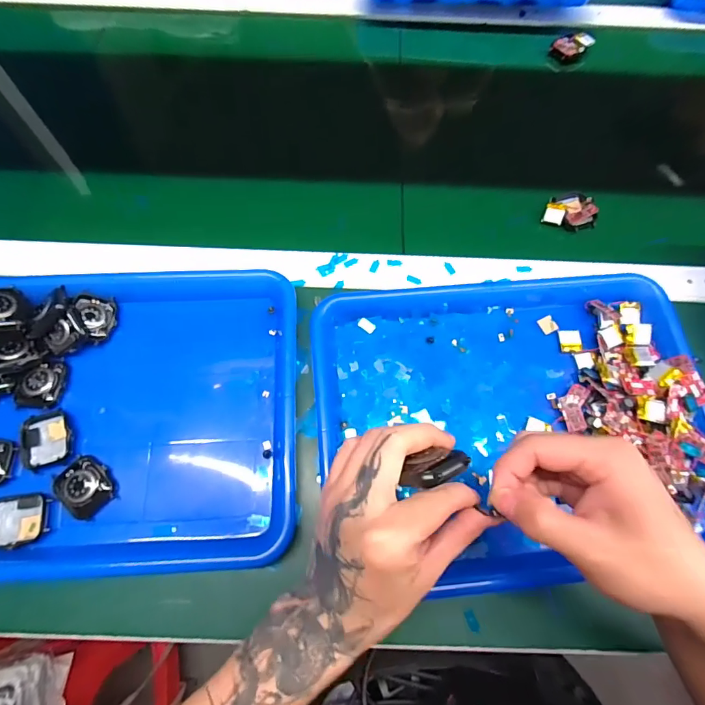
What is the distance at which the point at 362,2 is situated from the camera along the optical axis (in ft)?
1.85

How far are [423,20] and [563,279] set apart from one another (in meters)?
0.43

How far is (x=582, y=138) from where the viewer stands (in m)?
1.13

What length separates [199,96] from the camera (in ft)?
5.12

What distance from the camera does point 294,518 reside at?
0.31 m

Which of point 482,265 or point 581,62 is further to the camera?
point 581,62

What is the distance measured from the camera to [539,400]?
36.8 cm

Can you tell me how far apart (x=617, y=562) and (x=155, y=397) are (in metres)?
0.36

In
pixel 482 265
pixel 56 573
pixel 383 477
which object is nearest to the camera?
pixel 383 477

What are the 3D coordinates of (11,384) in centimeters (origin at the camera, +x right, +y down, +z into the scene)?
(-29.3, 2.8, 35.3)

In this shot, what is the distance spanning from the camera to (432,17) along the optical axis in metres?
0.57

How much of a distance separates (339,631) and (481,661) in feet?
0.74

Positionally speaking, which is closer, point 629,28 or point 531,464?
point 531,464

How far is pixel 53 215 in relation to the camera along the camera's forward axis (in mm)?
768

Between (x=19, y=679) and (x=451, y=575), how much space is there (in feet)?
1.80

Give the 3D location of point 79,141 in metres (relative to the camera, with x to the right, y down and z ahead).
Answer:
(-0.997, -0.769, 1.497)

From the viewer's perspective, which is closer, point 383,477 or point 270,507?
point 383,477

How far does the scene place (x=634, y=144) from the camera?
42.87 inches

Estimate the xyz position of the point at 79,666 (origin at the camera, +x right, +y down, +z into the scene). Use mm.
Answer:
(-391, 449, 587)

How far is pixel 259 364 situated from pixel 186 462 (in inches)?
4.05

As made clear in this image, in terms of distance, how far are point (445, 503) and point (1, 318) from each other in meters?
0.39

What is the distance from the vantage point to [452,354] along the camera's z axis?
0.38 meters

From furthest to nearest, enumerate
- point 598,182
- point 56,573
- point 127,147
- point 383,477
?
point 127,147
point 598,182
point 56,573
point 383,477
